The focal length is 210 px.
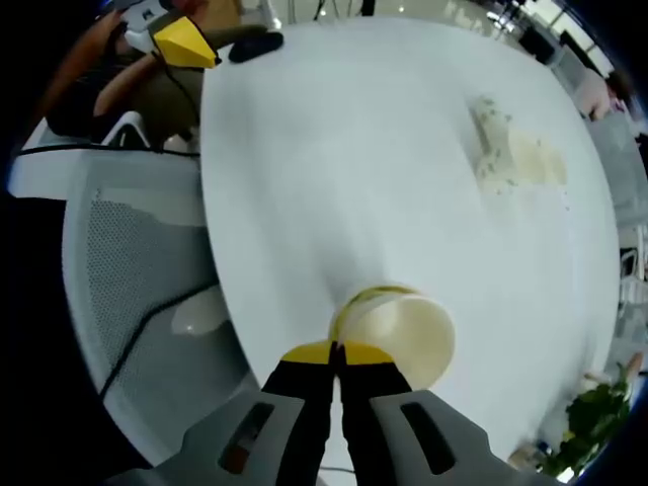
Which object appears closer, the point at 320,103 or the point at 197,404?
the point at 197,404

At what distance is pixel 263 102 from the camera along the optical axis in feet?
0.74

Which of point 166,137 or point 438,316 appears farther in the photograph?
point 166,137

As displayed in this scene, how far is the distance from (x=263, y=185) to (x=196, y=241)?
0.11 metres

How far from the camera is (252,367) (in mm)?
206

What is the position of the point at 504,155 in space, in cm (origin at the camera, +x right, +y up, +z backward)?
(17.9, 9.6, -15.8)

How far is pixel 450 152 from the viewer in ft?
0.73

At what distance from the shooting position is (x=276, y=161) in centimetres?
22.1

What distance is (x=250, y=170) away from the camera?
0.22m

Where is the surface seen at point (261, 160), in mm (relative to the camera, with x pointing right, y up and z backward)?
(-83, 98, -221)

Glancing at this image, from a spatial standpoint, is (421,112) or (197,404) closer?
(197,404)

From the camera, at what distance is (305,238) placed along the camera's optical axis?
21.6 cm

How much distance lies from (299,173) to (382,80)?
18.8cm

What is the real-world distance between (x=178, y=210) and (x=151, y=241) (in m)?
0.06

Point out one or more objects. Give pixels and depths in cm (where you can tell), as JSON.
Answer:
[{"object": "cup", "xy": [397, 330]}, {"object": "table", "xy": [334, 152], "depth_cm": 22.2}]

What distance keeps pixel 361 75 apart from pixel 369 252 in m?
0.25

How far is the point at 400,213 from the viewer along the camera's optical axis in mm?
218

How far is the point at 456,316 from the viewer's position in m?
0.21
